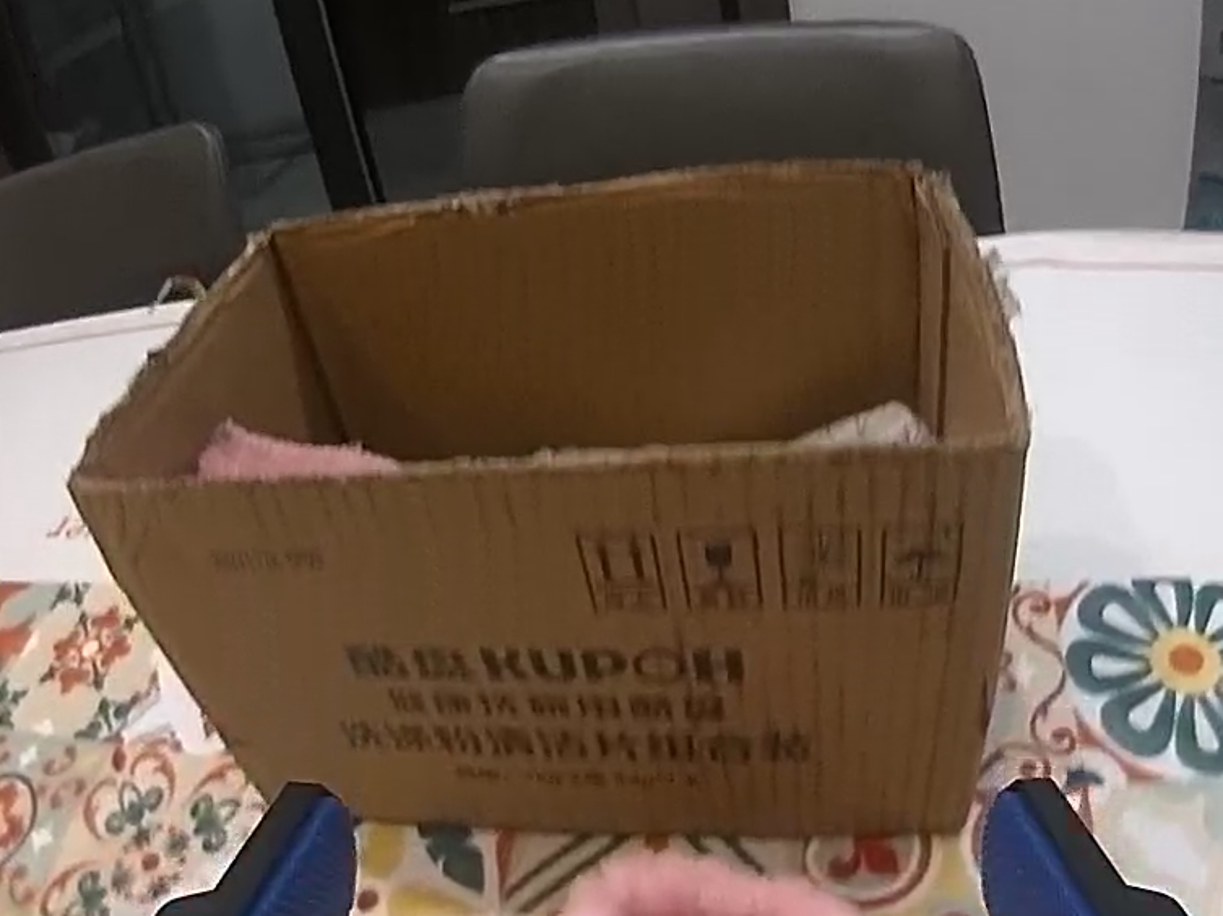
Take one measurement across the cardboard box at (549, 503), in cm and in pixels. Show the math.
True size ≈ 20.3 cm
Edge pixels: (549, 189), (549, 829)
Apparent size = 829 − 189 = 640 px
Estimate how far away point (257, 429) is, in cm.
31.8
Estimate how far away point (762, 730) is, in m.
0.25
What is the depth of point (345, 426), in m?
0.38
